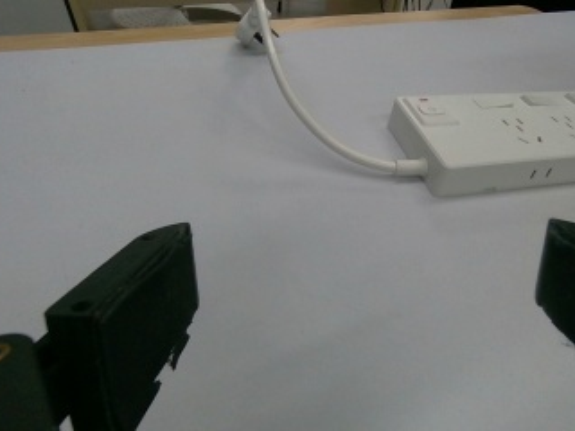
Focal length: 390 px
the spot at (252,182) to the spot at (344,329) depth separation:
7 cm
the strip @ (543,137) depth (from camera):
26 cm
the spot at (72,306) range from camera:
6 cm
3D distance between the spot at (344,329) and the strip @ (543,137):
20 cm
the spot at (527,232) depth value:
22 cm
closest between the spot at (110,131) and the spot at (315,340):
the spot at (315,340)
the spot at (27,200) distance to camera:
23 cm
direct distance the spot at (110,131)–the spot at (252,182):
11 cm
